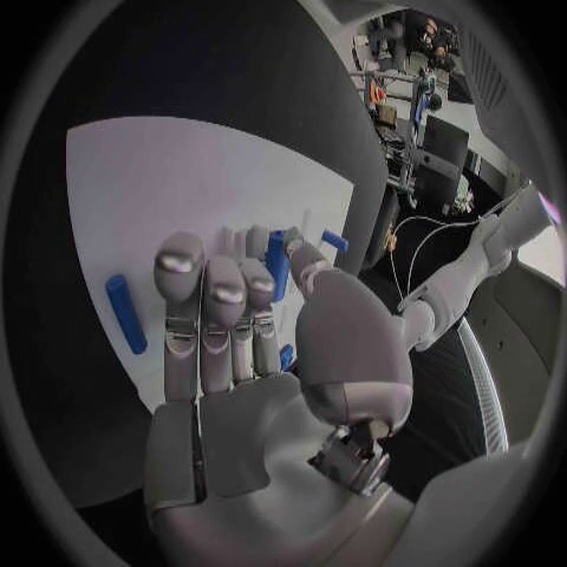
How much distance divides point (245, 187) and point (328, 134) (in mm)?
140

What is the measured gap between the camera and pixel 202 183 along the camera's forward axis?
96mm

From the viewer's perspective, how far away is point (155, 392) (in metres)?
0.122

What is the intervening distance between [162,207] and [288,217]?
12.6 centimetres

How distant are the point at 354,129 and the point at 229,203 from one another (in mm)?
249

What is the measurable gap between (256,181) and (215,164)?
0.130ft

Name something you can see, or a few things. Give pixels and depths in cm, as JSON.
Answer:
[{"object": "blue peg", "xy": [274, 264], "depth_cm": 14.9}]

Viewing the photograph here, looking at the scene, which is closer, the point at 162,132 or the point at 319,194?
the point at 162,132

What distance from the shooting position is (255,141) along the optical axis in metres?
0.108

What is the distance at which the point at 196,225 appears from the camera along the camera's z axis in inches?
4.13

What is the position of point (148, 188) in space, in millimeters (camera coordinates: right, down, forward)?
(-80, -46, 71)

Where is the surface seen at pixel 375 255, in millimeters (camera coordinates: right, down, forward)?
(864, -192, 1260)

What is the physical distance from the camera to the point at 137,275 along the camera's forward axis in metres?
0.085

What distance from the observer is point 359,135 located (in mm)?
222

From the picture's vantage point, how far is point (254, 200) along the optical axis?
13.2 cm

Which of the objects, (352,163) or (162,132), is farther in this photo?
(352,163)

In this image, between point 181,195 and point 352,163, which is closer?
point 181,195

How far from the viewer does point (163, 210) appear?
0.084m
